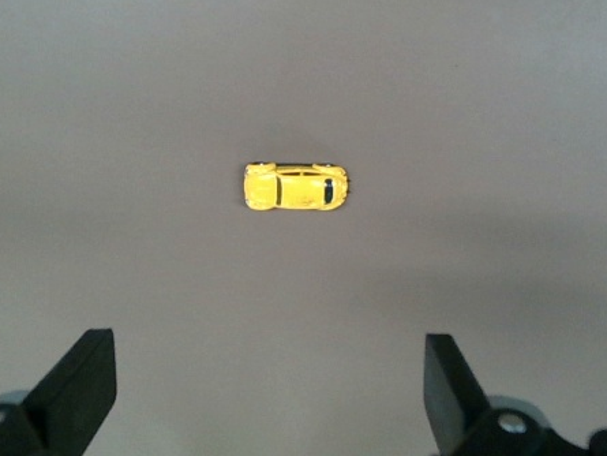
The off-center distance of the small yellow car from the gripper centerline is 0.8 in left.
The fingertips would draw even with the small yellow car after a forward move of 14.2 in.
